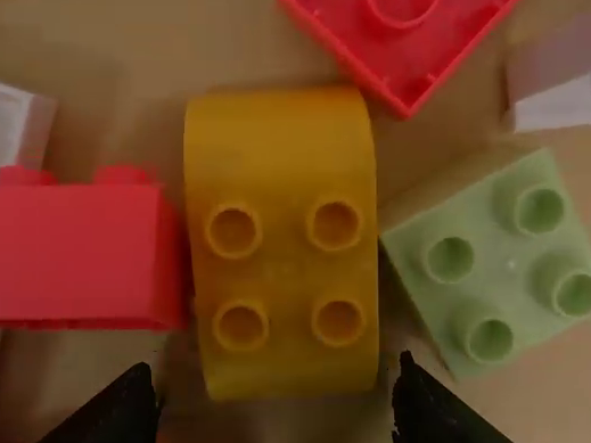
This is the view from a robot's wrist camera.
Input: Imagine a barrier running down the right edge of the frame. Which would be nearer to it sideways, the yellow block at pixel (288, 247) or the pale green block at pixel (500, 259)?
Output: the pale green block
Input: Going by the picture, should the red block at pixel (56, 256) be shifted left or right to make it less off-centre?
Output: right
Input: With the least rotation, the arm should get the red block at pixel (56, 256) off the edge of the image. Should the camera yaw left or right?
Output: right
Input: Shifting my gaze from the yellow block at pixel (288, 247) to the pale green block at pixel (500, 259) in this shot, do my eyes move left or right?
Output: right
